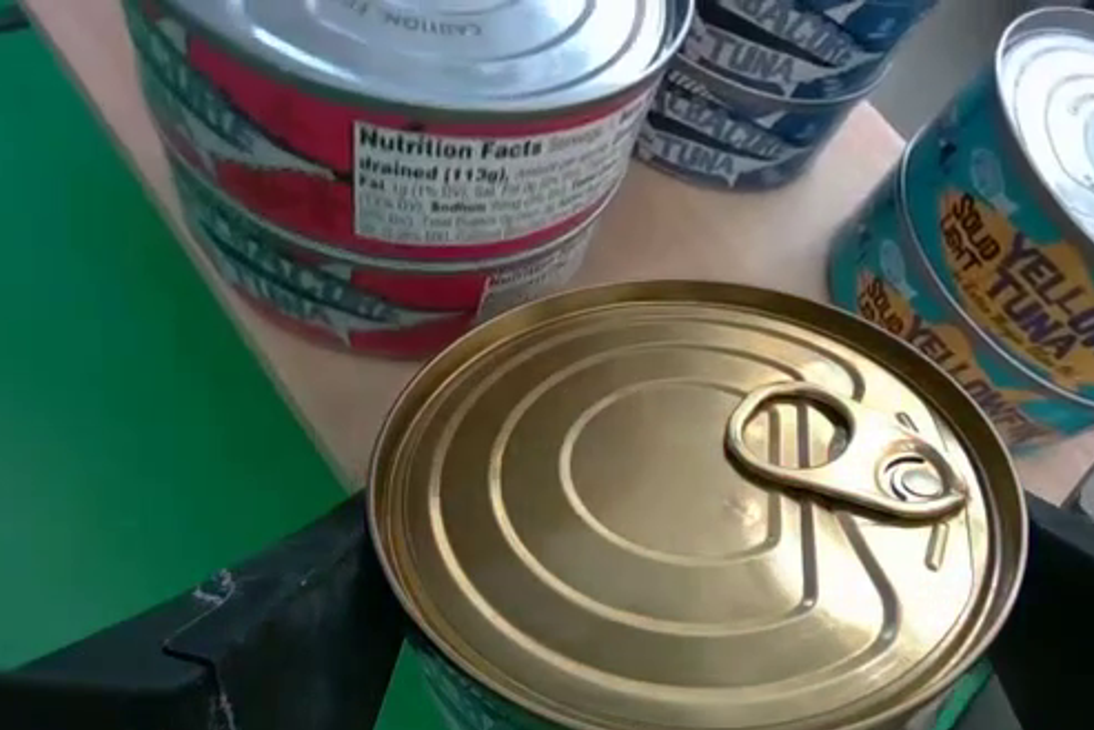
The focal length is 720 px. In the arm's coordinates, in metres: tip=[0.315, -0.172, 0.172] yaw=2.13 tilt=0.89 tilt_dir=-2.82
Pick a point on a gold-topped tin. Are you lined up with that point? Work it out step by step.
Gold-topped tin: pixel (700, 500)
Spot straight below the gripper: (704, 522)
Error right in the picture ≈ -0.008 m
Error up in the picture ≈ -0.003 m
Picture right, in the arm's axes = (cos(yaw), sin(yaw)) = (cos(2.13), sin(2.13)) = (-0.531, 0.848)
Picture up, in the arm's axes = (-sin(yaw), cos(yaw)) = (-0.848, -0.531)
Move = error right × picture right + error up × picture up = -0.008 × (-0.531, 0.848) + (-0.003) × (-0.848, -0.531) = (0.007, -0.005) m
New position = tip + move = (0.315, -0.172) + (0.007, -0.005) = (0.322, -0.177) m
Distance to move = √(0.007² + (-0.005)²) = 0.009 m
Lined up (within 0.02 m)? 0.009 < 0.02, so yes
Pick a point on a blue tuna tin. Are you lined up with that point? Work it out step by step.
Blue tuna tin: pixel (1079, 222)
Spot straight below the gripper: (704, 522)
Error right in the picture ≈ 0.063 m
Error up in the picture ≈ 0.051 m
Picture right, in the arm's axes = (cos(yaw), sin(yaw)) = (cos(2.13), sin(2.13)) = (-0.531, 0.848)
Picture up, in the arm's axes = (-sin(yaw), cos(yaw)) = (-0.848, -0.531)
Move = error right × picture right + error up × picture up = 0.063 × (-0.531, 0.848) + 0.051 × (-0.848, -0.531) = (-0.077, 0.026) m
New position = tip + move = (0.315, -0.172) + (-0.077, 0.026) = (0.238, -0.146) m
Distance to move = √((-0.077)² + 0.026²) = 0.081 m
Lined up (within 0.02 m)? 0.081 ≥ 0.02, so no
